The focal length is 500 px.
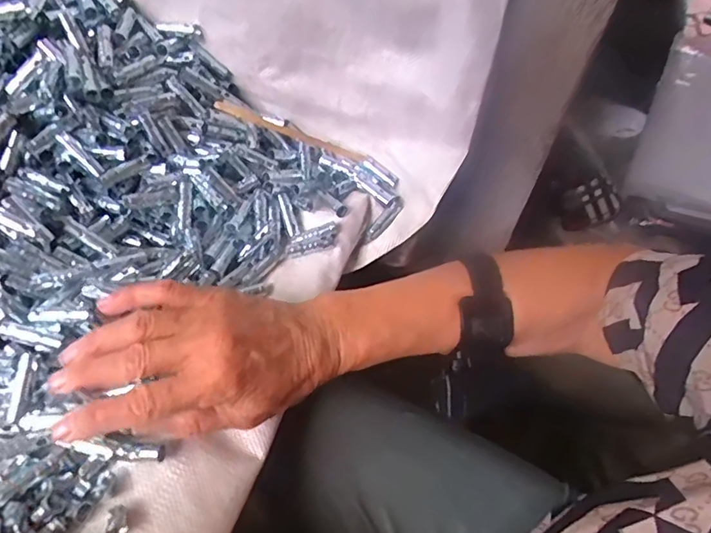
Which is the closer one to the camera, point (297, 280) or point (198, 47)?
point (297, 280)

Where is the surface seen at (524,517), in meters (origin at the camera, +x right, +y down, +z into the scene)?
(0.126, 0.187, 0.376)

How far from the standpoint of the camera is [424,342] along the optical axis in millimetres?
341

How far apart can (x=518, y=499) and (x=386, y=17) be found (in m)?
0.372

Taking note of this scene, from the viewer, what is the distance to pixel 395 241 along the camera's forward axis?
0.436 meters

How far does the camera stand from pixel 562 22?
0.367 metres

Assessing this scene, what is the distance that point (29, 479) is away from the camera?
0.275 meters

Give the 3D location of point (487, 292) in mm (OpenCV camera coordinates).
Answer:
(91, 18, 349)

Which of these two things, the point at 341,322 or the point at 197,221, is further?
the point at 197,221

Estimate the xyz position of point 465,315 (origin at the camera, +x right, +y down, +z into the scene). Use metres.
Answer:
(0.074, 0.033, 0.338)

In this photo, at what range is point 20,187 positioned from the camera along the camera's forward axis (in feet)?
1.198

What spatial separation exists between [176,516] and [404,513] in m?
0.165

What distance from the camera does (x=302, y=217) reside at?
0.436 meters

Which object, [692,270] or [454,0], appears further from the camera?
[454,0]

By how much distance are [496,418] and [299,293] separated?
564mm

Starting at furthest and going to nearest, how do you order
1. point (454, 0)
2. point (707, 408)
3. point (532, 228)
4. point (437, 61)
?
1. point (532, 228)
2. point (437, 61)
3. point (454, 0)
4. point (707, 408)

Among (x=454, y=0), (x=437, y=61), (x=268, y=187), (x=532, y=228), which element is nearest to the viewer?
(x=454, y=0)

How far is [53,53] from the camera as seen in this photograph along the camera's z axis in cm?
38.0

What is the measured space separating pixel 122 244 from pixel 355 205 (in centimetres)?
19.1

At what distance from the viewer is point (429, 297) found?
35.1 cm

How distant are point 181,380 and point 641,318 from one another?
0.901 feet

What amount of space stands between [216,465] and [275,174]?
0.235 m

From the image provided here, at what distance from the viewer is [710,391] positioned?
0.934ft
